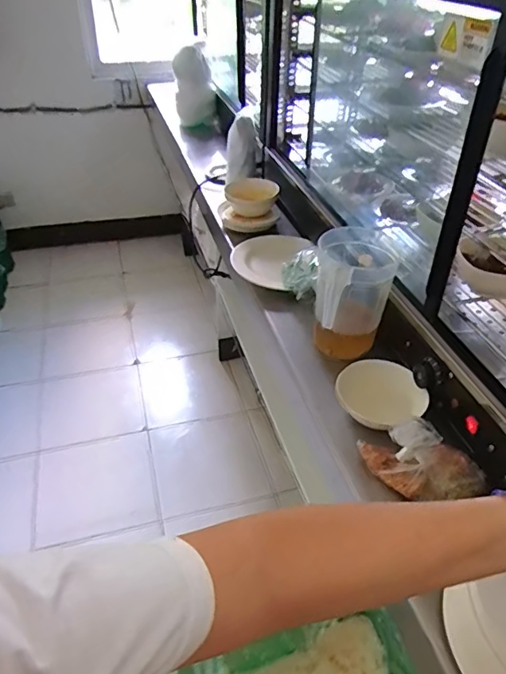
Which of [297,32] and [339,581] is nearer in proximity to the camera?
[339,581]

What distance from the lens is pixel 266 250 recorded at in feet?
4.01

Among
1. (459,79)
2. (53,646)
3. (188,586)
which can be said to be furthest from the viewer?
(459,79)

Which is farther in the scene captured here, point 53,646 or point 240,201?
point 240,201

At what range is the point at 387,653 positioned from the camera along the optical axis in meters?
0.72

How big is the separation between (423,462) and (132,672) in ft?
1.77

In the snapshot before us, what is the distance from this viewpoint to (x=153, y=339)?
2.42 metres

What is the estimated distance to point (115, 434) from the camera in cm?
200.5

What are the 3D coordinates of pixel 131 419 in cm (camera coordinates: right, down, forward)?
(-49.4, 33.7, 201.6)

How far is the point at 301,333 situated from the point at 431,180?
481 millimetres

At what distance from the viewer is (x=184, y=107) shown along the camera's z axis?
84.93 inches

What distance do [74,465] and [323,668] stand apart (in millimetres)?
1412

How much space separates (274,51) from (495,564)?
1.33 m

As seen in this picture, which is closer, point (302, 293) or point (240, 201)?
point (302, 293)

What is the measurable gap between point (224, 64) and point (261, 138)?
2.909ft

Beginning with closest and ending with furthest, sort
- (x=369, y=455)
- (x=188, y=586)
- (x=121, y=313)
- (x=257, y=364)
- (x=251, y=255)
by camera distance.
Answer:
(x=188, y=586), (x=369, y=455), (x=251, y=255), (x=257, y=364), (x=121, y=313)

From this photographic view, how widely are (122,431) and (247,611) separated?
1.78m

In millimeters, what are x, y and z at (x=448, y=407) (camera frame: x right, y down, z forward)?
(301, 109, 770)

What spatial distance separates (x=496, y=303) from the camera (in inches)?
34.76

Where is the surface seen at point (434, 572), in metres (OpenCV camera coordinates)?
(0.130, 0.168, 0.355)

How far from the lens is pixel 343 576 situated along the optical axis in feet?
1.10

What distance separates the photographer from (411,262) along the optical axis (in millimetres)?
1039

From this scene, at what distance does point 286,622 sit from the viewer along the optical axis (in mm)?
332
